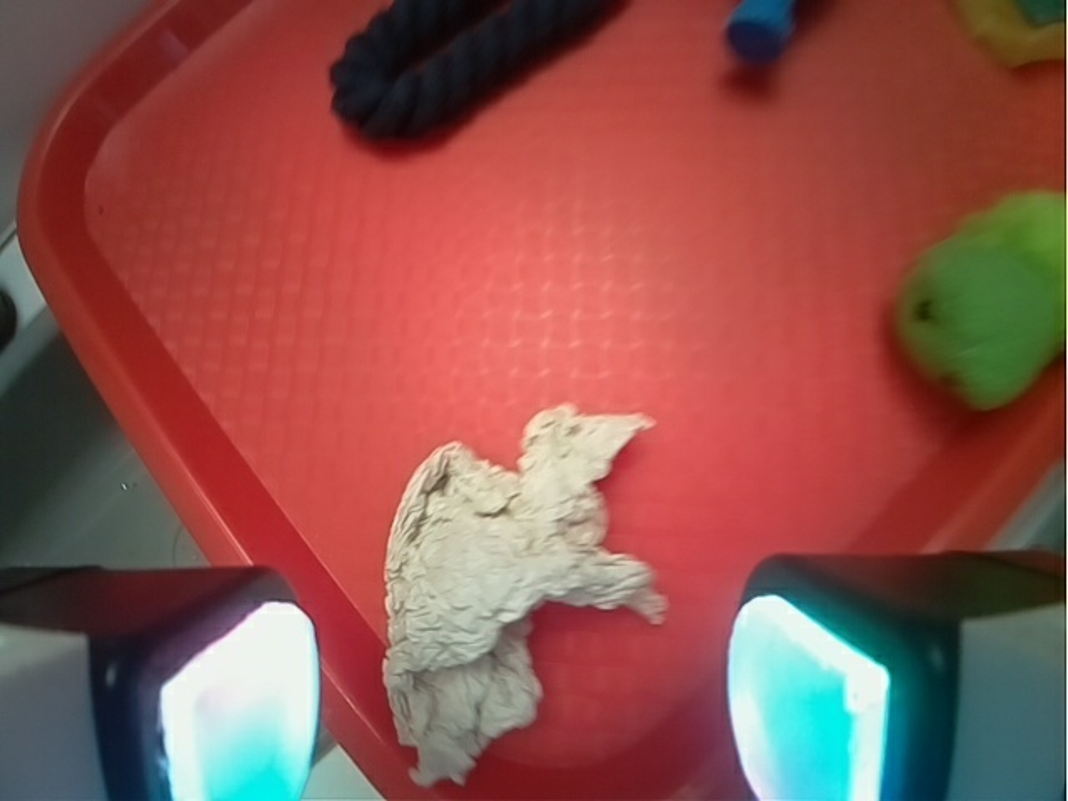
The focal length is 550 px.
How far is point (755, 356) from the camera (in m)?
0.152
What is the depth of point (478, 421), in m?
0.160
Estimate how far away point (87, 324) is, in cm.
17.0
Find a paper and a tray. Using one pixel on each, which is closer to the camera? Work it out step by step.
Paper: at (491, 543), depth ≈ 12.6 cm
Tray: at (670, 234), depth ≈ 16.1 cm
Comparison: 12.6 < 16.1
Closer: paper
